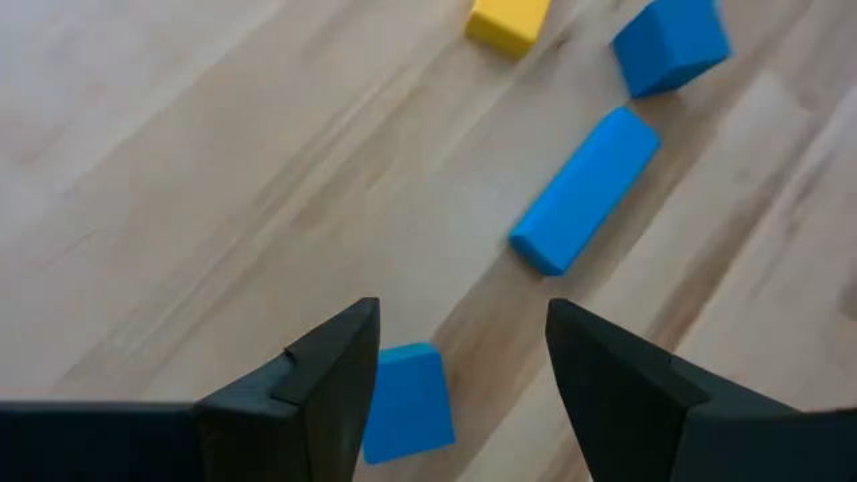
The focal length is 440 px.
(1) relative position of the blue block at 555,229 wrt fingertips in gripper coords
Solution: 1.5 in right; 0.1 in up; 2.5 in forward
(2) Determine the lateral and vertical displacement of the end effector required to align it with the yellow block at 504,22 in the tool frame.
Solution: 0.8 in right; 3.2 in up
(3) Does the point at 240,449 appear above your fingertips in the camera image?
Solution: no
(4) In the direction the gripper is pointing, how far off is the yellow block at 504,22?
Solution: 3.9 in
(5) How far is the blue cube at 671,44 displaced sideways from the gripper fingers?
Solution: 3.4 in right
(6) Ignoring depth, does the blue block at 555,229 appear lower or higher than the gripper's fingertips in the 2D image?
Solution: higher
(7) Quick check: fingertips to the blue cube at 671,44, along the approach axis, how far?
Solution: 3.7 in
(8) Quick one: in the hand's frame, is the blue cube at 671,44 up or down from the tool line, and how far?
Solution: 2.8 in up
